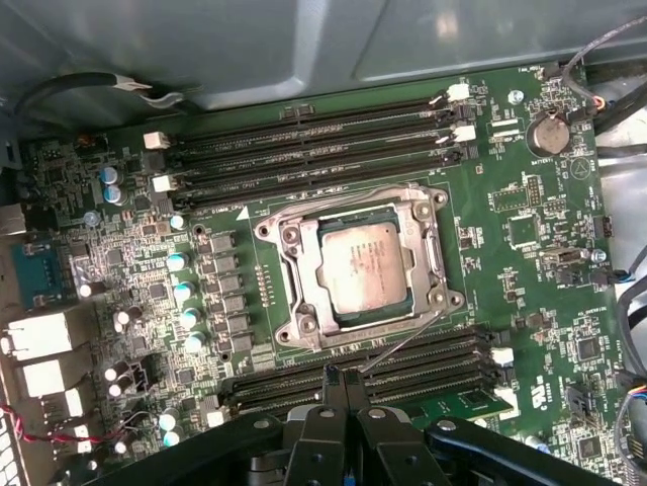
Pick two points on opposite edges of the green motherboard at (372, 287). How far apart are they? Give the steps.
Actual size ≈ 27.8 cm
Opposite edges: (94, 306), (608, 271)
Size in the image = √((608 − 94)² + (306 − 271)²) = 515 px
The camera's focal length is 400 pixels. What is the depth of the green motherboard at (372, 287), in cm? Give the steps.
Distance = focal length × actual size / size in the image = 400 × 27.8 / 515 = 21.6 cm
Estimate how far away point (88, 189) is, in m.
0.199
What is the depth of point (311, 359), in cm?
21.4
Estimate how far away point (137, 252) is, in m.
0.203
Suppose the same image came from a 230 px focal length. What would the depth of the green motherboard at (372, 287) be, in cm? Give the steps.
Distance = focal length × actual size / size in the image = 230 × 27.8 / 515 = 12.4 cm
